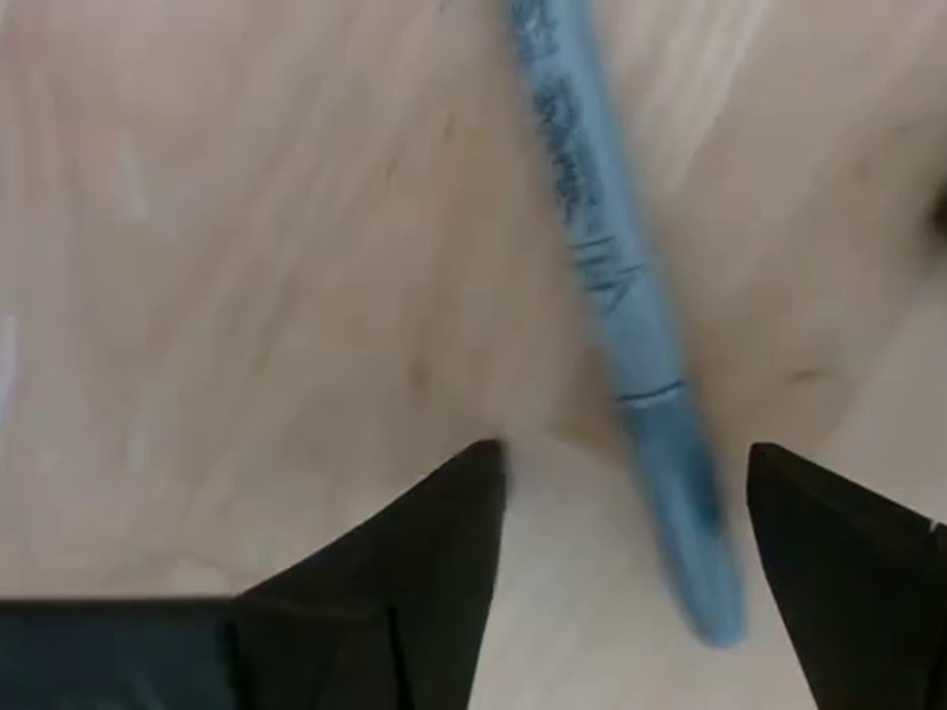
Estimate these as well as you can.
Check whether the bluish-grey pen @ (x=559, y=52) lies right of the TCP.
no
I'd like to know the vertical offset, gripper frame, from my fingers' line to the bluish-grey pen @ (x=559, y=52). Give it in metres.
0.065 metres up
